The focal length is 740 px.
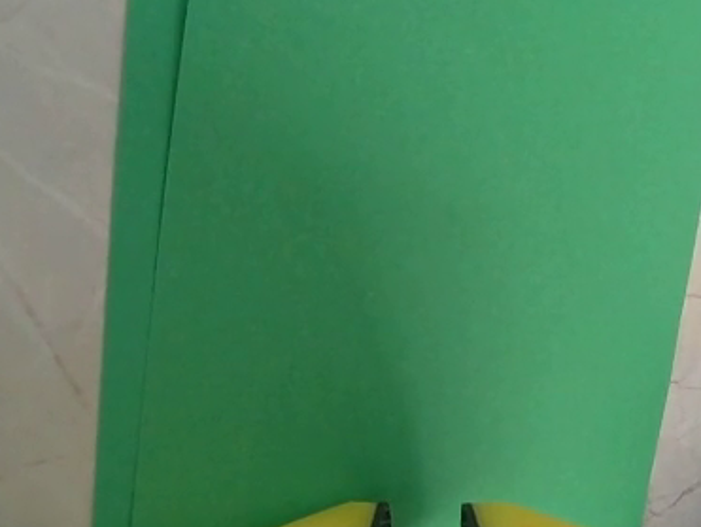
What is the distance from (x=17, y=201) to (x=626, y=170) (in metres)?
0.088

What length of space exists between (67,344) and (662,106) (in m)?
0.097

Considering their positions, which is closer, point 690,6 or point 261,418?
point 261,418

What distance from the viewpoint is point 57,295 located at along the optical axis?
6.8 centimetres

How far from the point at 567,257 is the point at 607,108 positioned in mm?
24

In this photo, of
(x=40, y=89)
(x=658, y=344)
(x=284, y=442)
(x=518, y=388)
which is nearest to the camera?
(x=40, y=89)

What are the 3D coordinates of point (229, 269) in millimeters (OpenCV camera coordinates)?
(-12, 1, 78)

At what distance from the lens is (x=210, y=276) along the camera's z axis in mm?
77

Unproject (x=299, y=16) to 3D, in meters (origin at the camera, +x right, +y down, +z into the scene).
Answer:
(-0.005, -0.026, 0.078)

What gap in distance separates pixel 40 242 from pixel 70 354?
0.035 ft

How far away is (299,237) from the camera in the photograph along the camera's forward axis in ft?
0.270

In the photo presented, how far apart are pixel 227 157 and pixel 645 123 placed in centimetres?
7.3

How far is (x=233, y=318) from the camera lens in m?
0.079

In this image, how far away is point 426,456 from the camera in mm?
99

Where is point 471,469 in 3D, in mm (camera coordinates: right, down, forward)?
(17, 29, 104)

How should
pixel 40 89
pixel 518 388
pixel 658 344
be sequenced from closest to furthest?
pixel 40 89 → pixel 518 388 → pixel 658 344

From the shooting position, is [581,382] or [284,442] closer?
[284,442]

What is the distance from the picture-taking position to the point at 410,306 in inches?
3.66

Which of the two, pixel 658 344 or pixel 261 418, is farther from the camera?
pixel 658 344

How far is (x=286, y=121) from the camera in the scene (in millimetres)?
79

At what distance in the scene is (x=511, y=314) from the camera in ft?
0.341

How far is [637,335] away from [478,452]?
0.130 ft

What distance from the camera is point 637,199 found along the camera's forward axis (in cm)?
11.8
